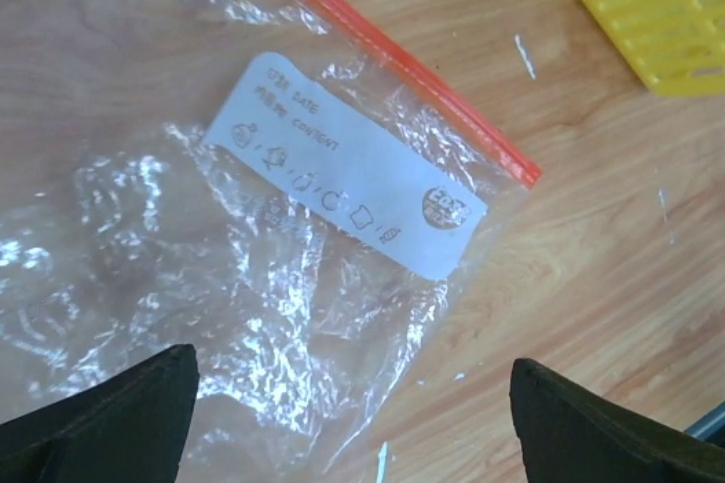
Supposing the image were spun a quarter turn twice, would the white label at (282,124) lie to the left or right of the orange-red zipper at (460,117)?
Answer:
Right.
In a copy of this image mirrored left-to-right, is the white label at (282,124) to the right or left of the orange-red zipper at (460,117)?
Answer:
Right.
